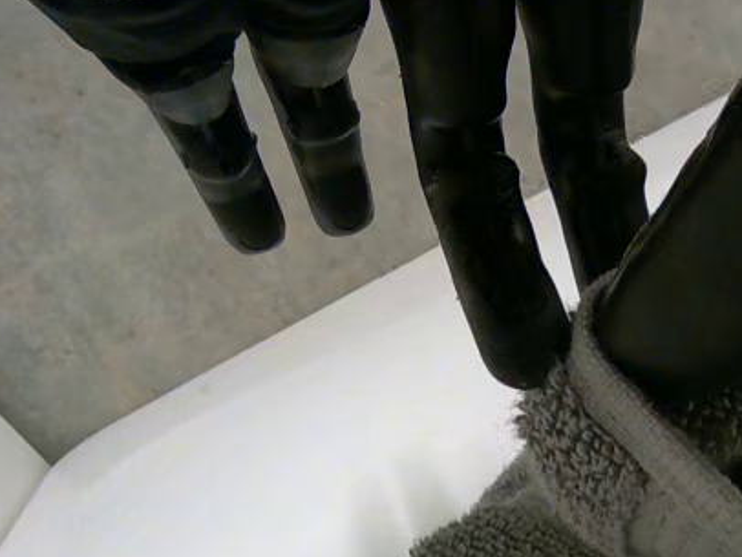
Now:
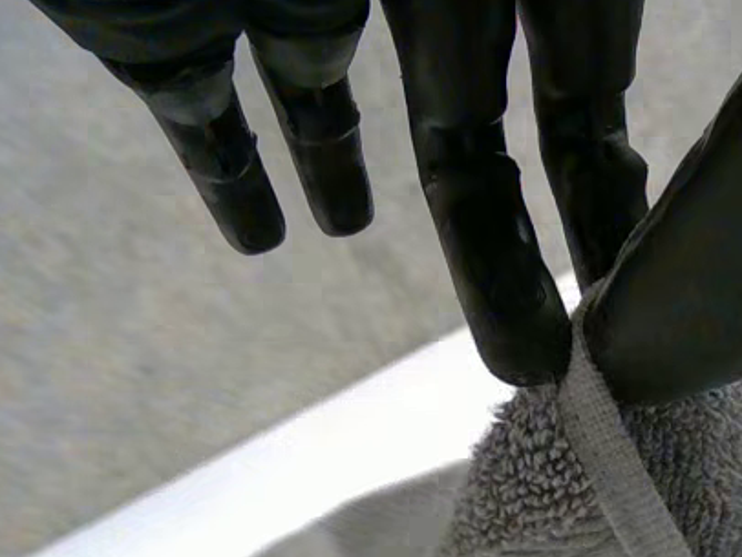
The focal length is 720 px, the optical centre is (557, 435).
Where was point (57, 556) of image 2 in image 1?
[282, 342]
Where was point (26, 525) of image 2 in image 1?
[254, 311]
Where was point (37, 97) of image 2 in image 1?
out of view
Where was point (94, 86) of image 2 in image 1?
out of view
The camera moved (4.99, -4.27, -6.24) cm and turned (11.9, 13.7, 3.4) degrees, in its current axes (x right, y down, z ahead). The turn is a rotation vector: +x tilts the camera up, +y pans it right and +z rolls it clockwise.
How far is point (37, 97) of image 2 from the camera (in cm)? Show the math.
Same point in image 1: out of view, so can't triangulate
Estimated depth ≈ 55.8 cm
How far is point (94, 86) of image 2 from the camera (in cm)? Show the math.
Same point in image 1: out of view, so can't triangulate
Estimated depth ≈ 57.6 cm
